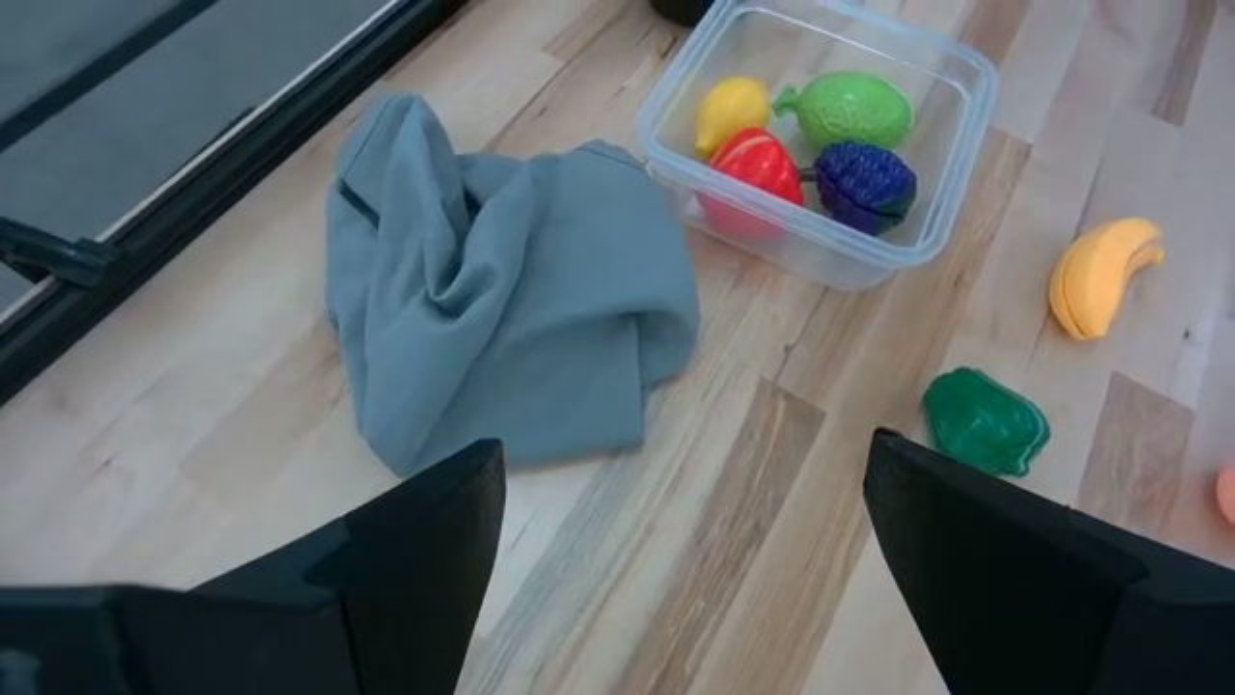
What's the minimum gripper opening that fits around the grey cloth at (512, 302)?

18.7 cm

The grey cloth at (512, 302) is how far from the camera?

29.6 cm

